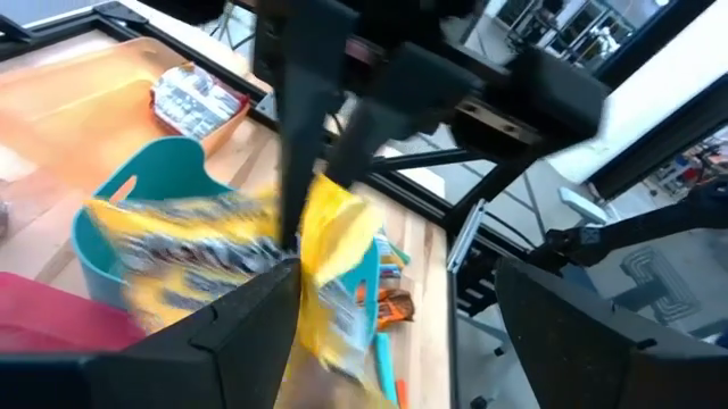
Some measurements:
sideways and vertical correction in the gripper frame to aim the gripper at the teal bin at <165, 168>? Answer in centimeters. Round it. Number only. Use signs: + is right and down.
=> [-23, 4]
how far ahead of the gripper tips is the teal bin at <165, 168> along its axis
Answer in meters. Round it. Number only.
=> 0.29
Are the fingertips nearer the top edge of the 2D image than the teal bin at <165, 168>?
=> no
